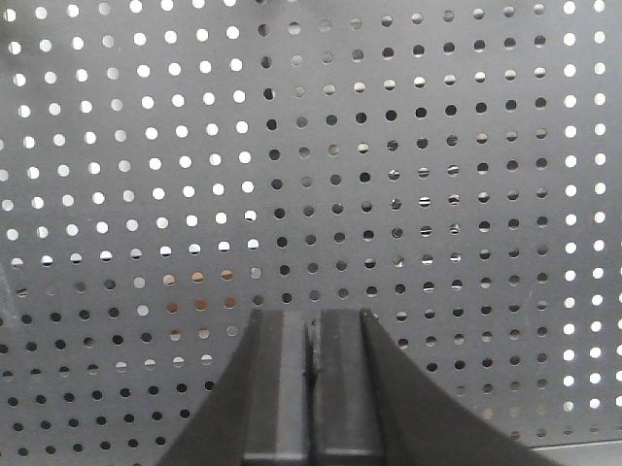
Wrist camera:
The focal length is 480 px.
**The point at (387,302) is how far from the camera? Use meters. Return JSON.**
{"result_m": 0.269}

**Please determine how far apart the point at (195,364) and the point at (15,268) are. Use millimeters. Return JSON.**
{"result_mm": 111}

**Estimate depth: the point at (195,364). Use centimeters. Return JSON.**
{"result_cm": 27.4}

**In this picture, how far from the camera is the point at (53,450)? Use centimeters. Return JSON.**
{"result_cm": 28.4}

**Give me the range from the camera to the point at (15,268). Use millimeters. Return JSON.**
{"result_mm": 266}

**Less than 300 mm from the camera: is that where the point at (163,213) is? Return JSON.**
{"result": true}

